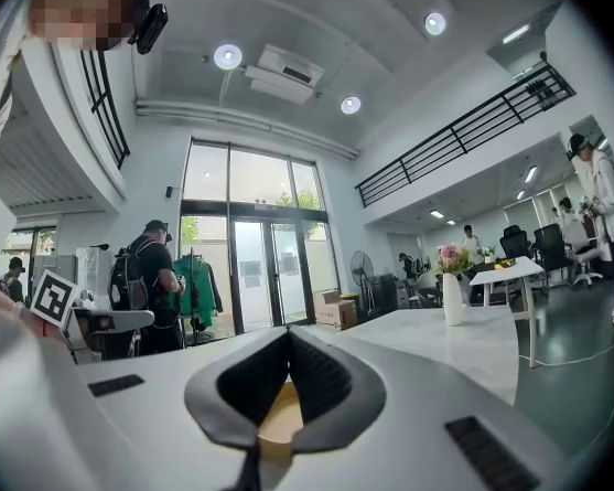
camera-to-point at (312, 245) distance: 3.97 meters
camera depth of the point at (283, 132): 3.65 meters
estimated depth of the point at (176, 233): 2.18 meters
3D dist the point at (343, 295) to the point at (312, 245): 1.36 meters
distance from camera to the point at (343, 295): 3.72 meters
